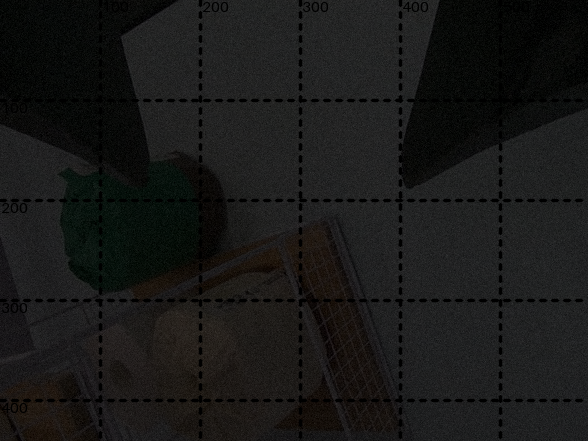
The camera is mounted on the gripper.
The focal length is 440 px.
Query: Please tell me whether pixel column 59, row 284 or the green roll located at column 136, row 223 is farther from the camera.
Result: pixel column 59, row 284
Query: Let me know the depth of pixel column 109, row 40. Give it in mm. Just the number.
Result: 112
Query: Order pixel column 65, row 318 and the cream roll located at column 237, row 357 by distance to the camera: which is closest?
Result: cream roll located at column 237, row 357
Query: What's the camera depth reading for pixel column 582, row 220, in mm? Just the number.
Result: 276
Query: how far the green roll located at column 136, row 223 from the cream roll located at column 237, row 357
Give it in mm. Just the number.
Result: 143
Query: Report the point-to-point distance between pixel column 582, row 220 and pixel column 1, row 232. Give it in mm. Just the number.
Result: 810
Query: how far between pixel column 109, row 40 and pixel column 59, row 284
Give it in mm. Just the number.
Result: 629
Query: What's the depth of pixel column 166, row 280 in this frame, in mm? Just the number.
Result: 492
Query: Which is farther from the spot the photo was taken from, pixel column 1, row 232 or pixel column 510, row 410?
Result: pixel column 1, row 232
